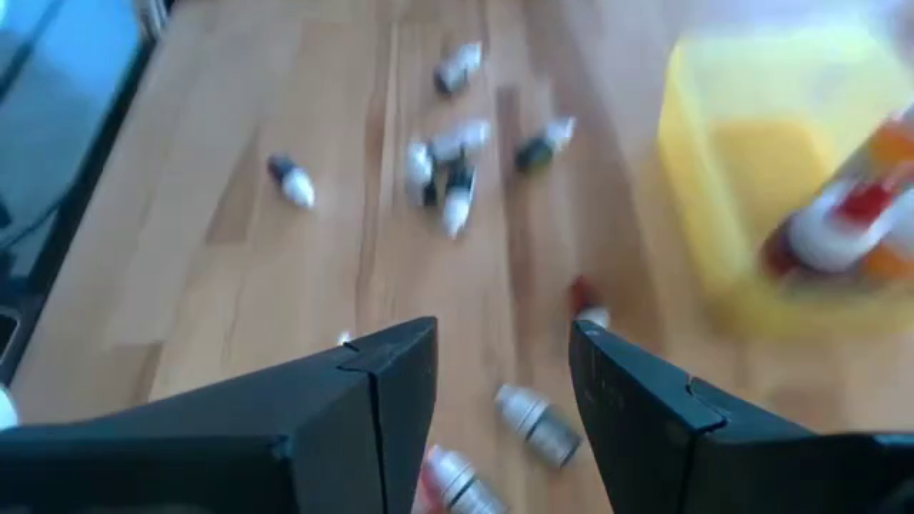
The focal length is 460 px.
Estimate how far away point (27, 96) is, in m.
0.416
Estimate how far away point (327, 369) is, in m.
0.066
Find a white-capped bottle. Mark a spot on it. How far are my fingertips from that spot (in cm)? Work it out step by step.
Where the fingertips would meet: pixel (510, 337), depth ~ 10.9 cm
White-capped bottle: pixel (531, 416), depth ~ 23.5 cm
Ahead = object depth - fingertip depth = 23.5 - 10.9 = 12.6 cm
Right of the fingertips ~ 2.3 cm
Down from the fingertips ~ 6.2 cm
Distance = sqrt(ahead**2 + right**2 + down**2) = sqrt(12.6**2 + 2.3**2 + 6.2**2) = 14.2 cm
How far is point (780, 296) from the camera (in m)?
0.210
